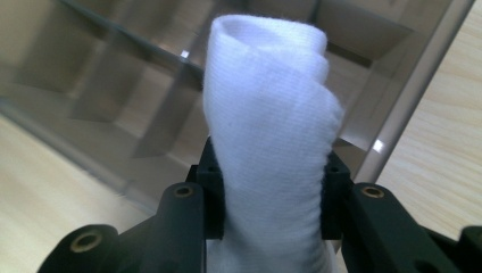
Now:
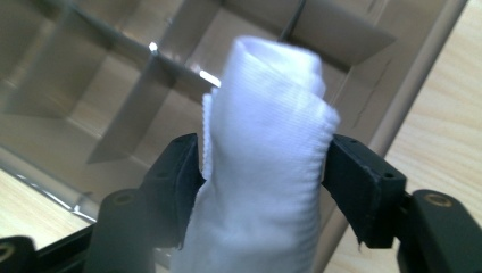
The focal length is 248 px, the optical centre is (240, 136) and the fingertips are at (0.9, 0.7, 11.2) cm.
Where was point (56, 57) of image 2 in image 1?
[106, 70]
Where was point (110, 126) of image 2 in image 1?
[149, 127]
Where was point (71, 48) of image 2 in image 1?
[117, 62]
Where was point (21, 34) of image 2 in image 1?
[79, 54]
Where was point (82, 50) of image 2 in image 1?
[125, 63]
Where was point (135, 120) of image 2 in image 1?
[170, 120]
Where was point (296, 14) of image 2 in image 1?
[312, 13]
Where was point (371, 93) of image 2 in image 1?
[387, 85]
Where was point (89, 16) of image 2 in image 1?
[130, 33]
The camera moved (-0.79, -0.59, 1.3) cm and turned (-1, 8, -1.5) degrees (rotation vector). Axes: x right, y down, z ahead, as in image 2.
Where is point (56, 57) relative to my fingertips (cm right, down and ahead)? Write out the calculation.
Same point in image 1: (106, 70)
Lens distortion: small
Corrected for the turn = (106, 70) rotated by (1, -8, 1.5) degrees = (58, 55)
Disparity in x = 58 - 56 = 2 px, too small to triangulate
Depth by eye: about 15.4 cm
Right of the camera: about -11.6 cm
Down from the camera: about -4.9 cm
From the fingertips = (right, down, depth) - fingertips = (-11.6, -4.9, 15.4) - (0.9, 0.7, 11.2) = (-12.5, -5.6, 4.2) cm
Between the fingers? no
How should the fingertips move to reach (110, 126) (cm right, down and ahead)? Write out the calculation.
Same point in image 1: (149, 127)
Lens distortion: small
Corrected for the turn = (149, 127) rotated by (1, -8, 1.5) degrees = (108, 119)
Disparity in y = 119 - 126 = -7 px, too small to triangulate
Depth by eye: about 14.1 cm
Right of the camera = (x - centre x) * depth / focal length = (110 - 240) * 14.1 / 248 = -7.4 cm
Down from the camera = (y - centre y) * depth / focal length = (126 - 136) * 14.1 / 248 = -0.6 cm
From the fingertips = (right, down, depth) - fingertips = (-7.4, -0.6, 14.1) - (0.9, 0.7, 11.2) = (-8.3, -1.3, 2.9) cm
Between the fingers? no
